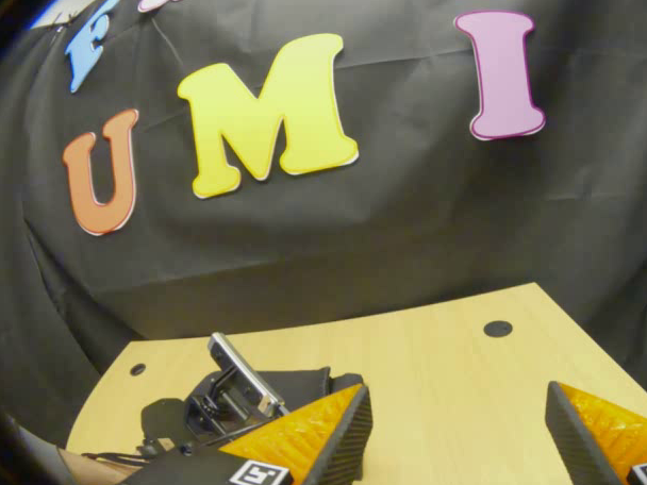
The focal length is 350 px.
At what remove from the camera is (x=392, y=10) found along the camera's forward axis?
1.762 ft

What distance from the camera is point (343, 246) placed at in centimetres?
66.6

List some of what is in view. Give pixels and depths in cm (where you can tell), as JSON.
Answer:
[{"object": "jeans", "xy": [312, 383]}, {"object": "black cloth wall", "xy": [412, 222], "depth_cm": 61.3}]

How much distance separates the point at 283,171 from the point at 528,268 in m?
0.53

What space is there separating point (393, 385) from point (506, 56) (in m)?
0.64

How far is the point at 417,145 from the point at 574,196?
0.32 m

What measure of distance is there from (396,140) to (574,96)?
349 millimetres

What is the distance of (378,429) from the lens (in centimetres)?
38.5

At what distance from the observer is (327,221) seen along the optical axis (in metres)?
0.66

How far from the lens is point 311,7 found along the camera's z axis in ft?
1.91

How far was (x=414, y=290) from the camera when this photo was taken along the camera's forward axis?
0.66 meters

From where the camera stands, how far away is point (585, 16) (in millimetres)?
397

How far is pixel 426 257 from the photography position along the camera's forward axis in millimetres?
629

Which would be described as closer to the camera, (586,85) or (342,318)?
(586,85)

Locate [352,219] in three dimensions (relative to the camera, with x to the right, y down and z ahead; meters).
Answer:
(0.053, -0.047, 0.640)

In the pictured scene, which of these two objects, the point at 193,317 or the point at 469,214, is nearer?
the point at 469,214

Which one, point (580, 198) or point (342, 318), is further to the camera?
point (342, 318)

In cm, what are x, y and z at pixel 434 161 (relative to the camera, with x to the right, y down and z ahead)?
(18.6, -16.3, 56.5)
